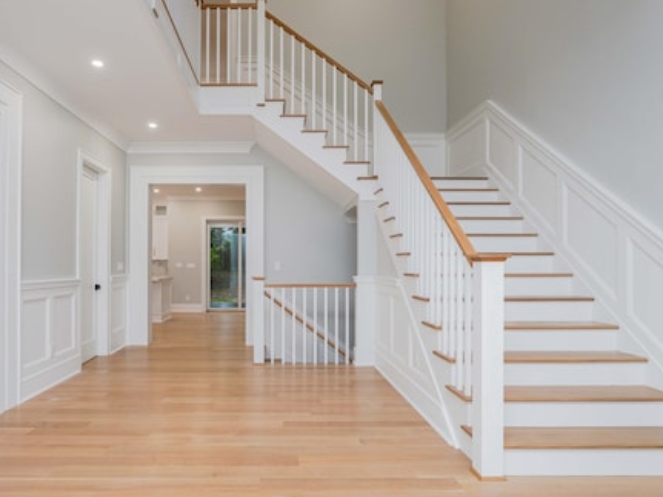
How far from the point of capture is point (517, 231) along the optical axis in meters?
4.73

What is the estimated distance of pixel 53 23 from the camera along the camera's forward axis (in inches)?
121

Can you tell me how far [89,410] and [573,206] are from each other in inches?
157

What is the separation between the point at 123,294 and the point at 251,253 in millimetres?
1748

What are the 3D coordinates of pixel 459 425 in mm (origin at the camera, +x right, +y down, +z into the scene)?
(736, 1041, 3120)

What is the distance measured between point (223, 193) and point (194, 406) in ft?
23.9

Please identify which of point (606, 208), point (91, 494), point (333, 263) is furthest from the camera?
point (333, 263)

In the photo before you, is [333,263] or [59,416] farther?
[333,263]

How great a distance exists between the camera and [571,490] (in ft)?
8.70

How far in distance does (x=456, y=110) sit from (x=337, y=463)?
506 centimetres

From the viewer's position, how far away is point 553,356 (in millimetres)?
3385

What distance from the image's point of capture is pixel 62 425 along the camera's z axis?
3.25 metres

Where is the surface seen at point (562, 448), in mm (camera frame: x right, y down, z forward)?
(1173, 1029, 2797)

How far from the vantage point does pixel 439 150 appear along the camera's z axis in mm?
6929

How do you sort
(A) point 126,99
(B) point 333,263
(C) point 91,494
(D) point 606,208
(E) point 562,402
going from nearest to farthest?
(C) point 91,494
(E) point 562,402
(D) point 606,208
(A) point 126,99
(B) point 333,263

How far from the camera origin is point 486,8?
5.76 meters

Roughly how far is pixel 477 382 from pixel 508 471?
18.9 inches

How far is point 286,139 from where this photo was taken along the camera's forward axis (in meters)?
5.43

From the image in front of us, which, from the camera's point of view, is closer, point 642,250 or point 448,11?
point 642,250

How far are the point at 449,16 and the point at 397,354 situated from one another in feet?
15.6

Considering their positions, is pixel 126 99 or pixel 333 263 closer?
pixel 126 99

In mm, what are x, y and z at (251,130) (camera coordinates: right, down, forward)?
(-969, -1419, 5896)

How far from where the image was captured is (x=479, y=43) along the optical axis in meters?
5.95
